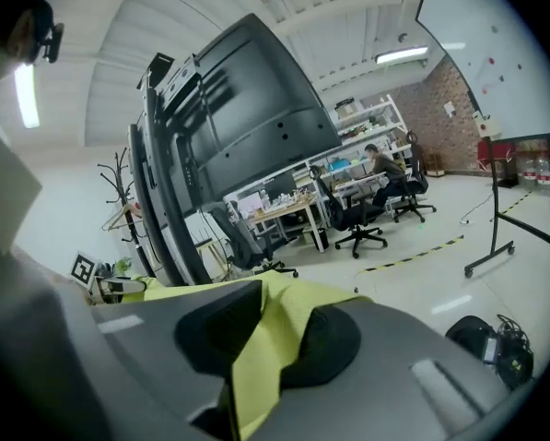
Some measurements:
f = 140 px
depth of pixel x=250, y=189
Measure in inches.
111.6 inches

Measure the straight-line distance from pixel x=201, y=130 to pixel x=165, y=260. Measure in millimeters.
484 millimeters

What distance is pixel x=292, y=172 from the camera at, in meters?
2.487 meters

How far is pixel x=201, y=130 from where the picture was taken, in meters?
0.364 meters

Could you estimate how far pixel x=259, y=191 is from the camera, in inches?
108.5 inches

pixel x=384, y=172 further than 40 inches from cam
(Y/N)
Y

